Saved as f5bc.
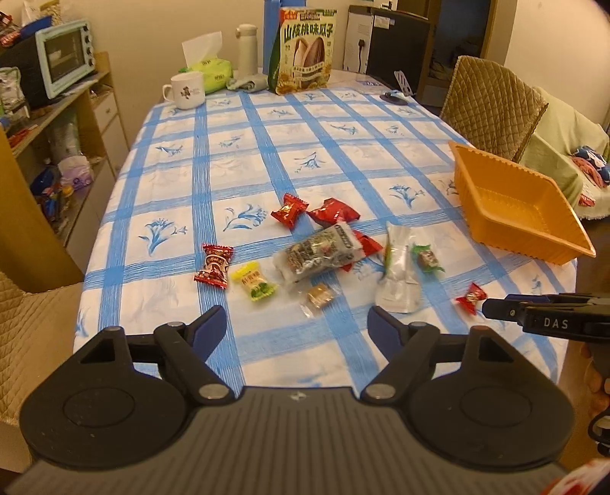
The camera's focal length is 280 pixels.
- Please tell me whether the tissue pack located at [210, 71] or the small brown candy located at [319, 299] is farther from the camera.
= tissue pack
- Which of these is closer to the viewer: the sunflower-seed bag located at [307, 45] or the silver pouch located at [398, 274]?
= silver pouch
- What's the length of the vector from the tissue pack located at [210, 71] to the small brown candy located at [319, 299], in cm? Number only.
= 71.7
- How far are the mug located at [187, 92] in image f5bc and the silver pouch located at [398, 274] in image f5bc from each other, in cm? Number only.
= 62.0
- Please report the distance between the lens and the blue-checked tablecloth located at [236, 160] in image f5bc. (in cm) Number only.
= 45.7
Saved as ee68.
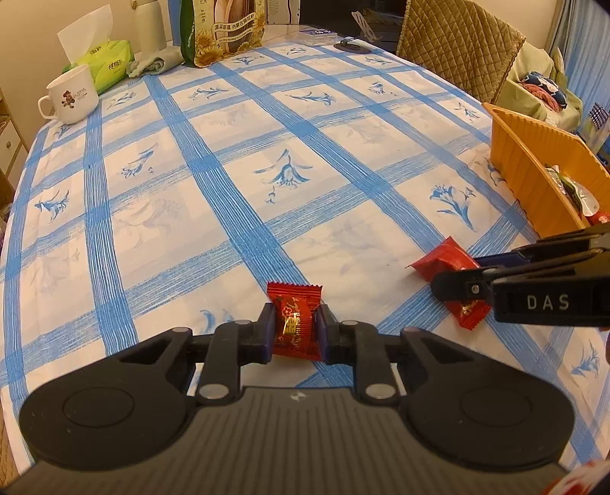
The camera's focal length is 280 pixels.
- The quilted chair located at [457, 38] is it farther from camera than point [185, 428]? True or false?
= true
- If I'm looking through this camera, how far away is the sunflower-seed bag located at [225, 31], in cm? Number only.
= 41.4
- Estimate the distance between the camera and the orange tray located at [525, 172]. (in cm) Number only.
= 22.0
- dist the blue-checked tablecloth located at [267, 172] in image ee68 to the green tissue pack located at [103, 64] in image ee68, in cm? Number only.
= 45.8
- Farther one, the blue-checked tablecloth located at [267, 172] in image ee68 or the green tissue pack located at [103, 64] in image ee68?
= green tissue pack
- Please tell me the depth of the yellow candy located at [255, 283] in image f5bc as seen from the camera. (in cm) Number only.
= 28.0
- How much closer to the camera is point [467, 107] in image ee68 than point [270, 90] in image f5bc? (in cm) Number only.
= 32.2
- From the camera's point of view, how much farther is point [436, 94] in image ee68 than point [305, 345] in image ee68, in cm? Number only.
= 26.5
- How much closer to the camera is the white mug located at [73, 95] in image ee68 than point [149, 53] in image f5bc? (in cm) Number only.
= 73.5
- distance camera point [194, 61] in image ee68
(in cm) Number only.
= 42.6
